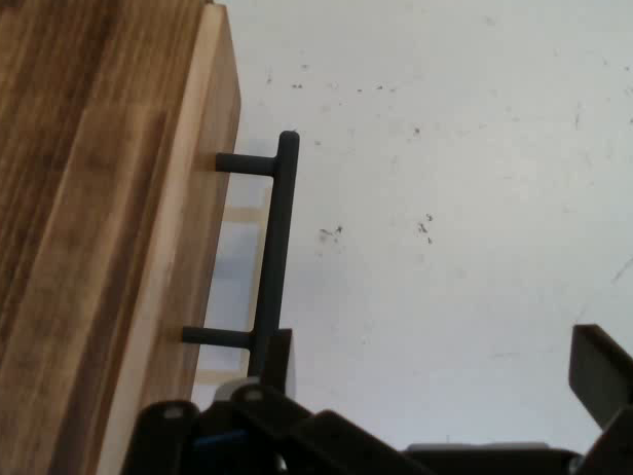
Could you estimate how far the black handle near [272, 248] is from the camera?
I'd say 39.7 cm.

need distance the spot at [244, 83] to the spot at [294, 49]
Just about 5.9 cm.

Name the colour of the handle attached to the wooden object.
black

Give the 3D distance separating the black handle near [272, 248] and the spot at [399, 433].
Around 14.4 cm.

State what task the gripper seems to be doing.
reaching for or pulling a handle

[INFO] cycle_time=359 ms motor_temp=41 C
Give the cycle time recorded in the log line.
359 ms

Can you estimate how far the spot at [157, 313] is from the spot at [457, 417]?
Approximately 20.9 cm.

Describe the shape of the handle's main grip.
long, straight bar

